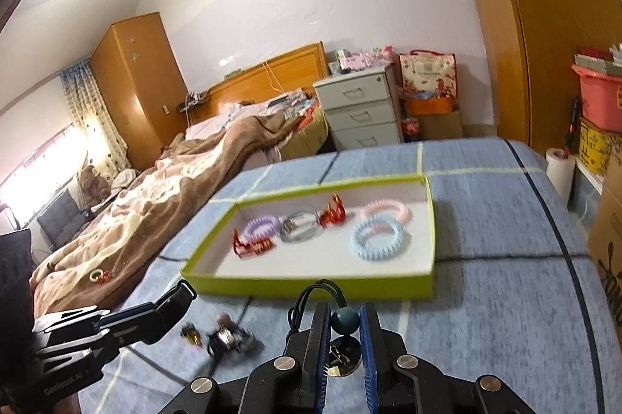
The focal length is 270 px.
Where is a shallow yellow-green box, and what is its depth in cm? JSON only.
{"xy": [326, 258], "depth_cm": 27.6}
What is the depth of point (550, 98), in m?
0.666
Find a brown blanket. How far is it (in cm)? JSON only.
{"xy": [124, 219], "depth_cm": 82.4}
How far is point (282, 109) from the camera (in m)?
1.449
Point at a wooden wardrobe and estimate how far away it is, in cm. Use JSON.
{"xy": [153, 74], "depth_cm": 157.9}
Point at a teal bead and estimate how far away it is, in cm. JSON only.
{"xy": [345, 319], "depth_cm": 11.8}
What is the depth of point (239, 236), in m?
0.363
